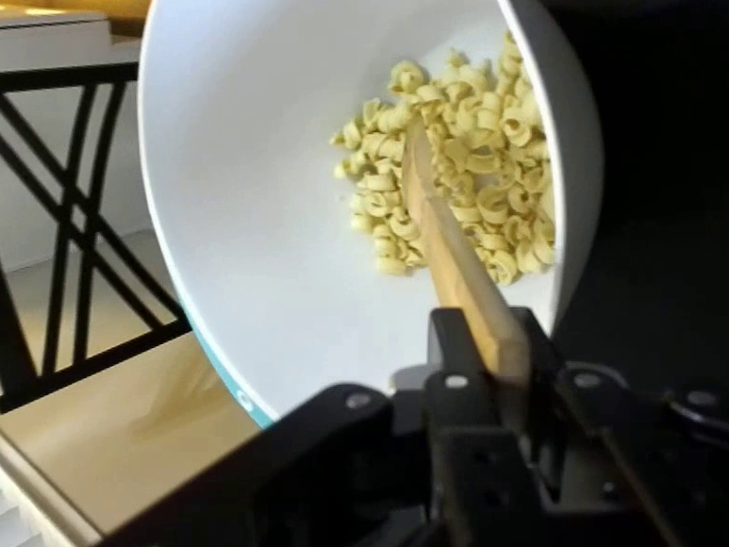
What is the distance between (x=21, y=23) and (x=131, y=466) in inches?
46.30

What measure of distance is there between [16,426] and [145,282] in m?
0.426

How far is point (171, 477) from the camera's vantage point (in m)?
1.163

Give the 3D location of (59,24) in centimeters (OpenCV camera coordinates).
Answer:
(-79.0, -64.4, 181.4)

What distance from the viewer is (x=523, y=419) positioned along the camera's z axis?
143mm

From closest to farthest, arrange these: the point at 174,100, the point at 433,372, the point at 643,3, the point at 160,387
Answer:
the point at 433,372 → the point at 643,3 → the point at 174,100 → the point at 160,387

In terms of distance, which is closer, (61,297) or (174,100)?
(174,100)

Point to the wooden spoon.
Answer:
[462, 256]

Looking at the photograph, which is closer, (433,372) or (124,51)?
(433,372)

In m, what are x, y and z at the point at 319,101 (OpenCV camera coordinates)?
(-0.030, -0.115, 0.466)

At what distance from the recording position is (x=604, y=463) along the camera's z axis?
10.4 cm

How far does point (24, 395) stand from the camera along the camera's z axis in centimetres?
97.8

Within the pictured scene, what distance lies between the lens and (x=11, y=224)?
69.68 inches

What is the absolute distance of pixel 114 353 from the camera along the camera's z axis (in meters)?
1.066

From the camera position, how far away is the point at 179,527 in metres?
0.091

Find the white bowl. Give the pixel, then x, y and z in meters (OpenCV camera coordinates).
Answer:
(265,190), at (-0.067, -0.056, 0.472)

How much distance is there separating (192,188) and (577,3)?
0.253m

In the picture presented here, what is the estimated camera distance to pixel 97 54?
193.6 centimetres

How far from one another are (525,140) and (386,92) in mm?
112
